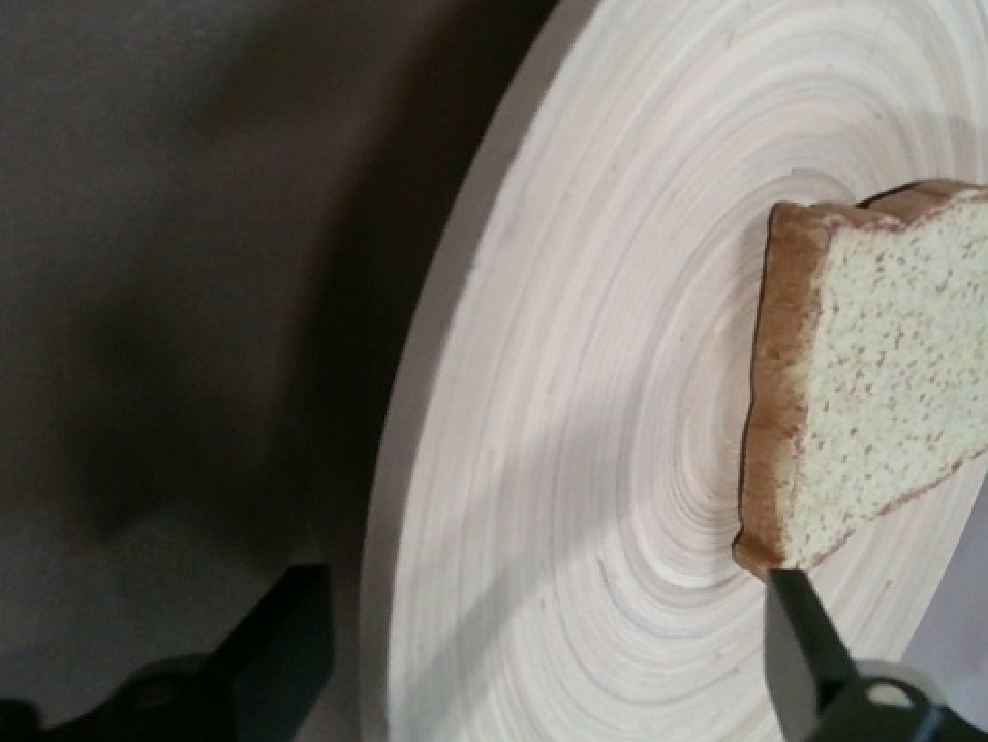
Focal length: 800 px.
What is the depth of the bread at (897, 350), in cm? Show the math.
True span ≈ 11.0 cm
Edges: (878, 516), (917, 182)
Apparent span = √((917 - 878)² + (516 - 182)²) = 336 px
Distance from the camera = focal length · true span / apparent span = 800 · 11.0 / 336 = 26.2 cm
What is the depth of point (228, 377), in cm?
13.1
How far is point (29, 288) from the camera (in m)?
0.11
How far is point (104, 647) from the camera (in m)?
0.13
